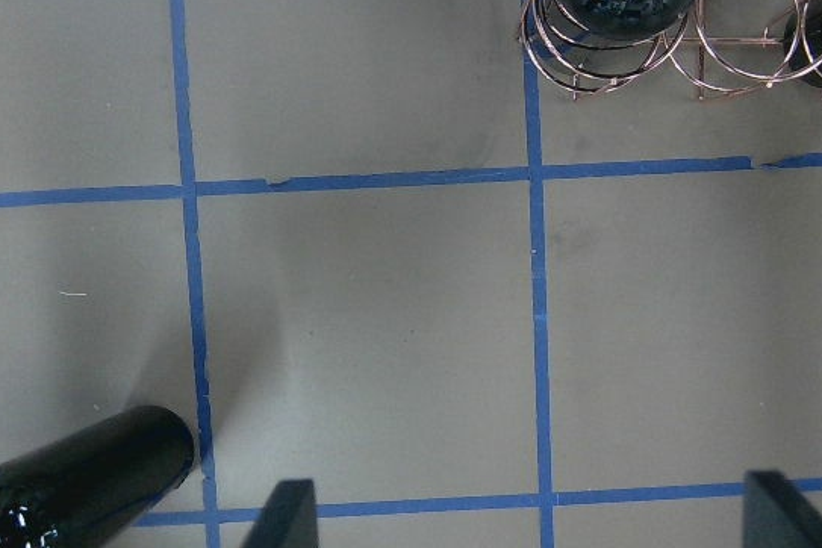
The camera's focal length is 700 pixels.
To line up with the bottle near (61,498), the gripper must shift left.
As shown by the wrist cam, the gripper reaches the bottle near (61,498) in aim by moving down.
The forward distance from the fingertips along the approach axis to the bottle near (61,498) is 7.5 inches.
